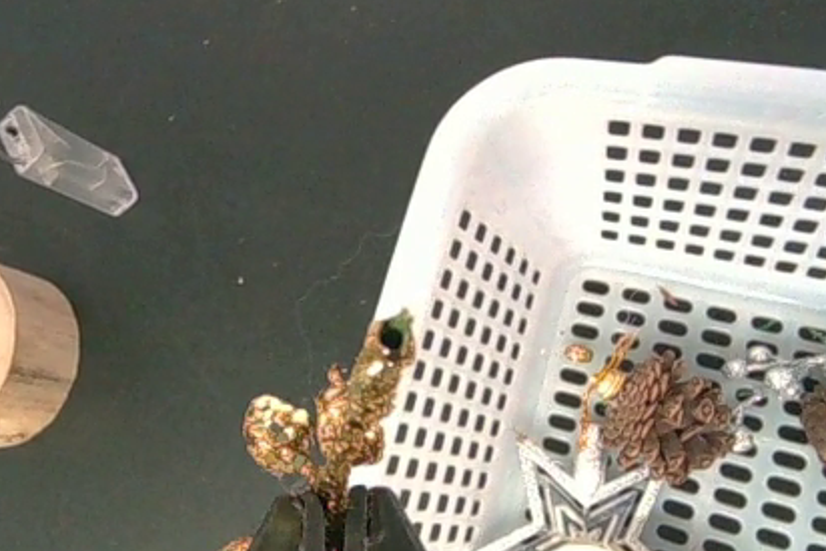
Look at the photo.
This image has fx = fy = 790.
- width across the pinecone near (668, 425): 4 cm
